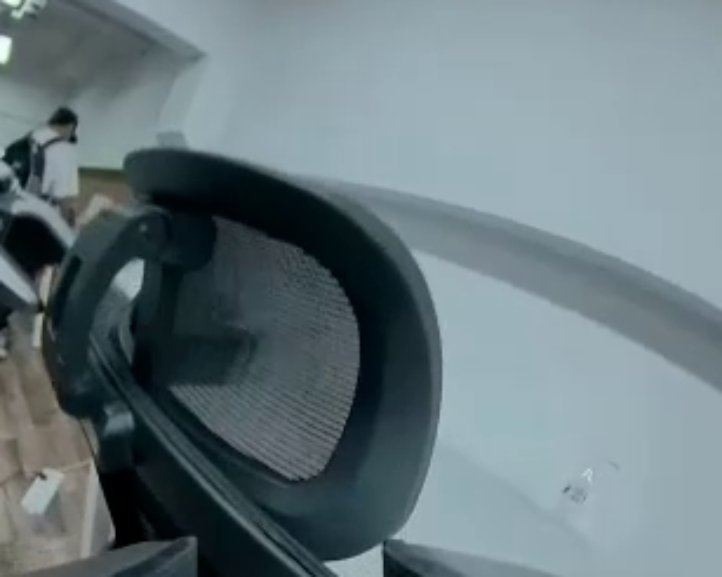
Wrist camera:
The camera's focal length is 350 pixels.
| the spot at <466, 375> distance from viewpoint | 112.8 cm. |
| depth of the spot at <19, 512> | 71.0 cm. |
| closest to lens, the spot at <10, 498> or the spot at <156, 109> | The spot at <10, 498>. |
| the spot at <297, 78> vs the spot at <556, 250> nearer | The spot at <556, 250>. |
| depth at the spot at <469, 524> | 99.2 cm. |
